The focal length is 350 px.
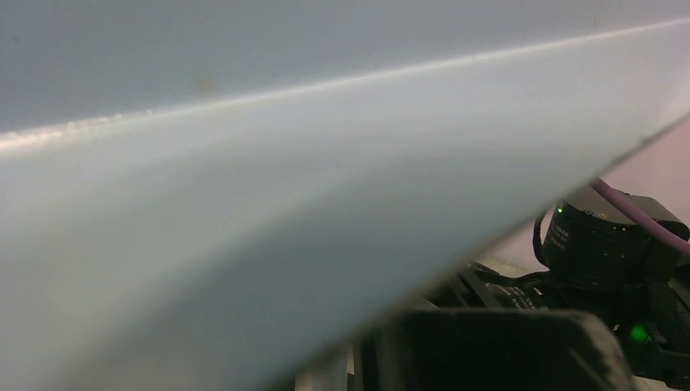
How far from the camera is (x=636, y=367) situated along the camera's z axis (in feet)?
0.74

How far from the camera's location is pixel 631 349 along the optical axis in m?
0.23

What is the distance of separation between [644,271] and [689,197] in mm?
421

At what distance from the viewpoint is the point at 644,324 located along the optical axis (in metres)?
0.22

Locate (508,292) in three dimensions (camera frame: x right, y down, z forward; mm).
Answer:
(118, 67, 250)

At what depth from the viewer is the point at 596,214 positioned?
0.21 metres

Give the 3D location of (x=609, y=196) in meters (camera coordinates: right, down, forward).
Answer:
(0.172, -0.001, 0.225)

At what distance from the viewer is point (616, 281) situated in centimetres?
22.0

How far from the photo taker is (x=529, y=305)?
0.24m

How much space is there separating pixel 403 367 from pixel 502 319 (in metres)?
0.01

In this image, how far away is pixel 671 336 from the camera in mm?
217

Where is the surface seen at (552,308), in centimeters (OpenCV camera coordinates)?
(14.1, 7.5, 23.6)

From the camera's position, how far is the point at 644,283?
219mm

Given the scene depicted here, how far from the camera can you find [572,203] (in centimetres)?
22.1

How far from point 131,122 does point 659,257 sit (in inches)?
11.13

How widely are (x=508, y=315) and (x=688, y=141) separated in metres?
0.65
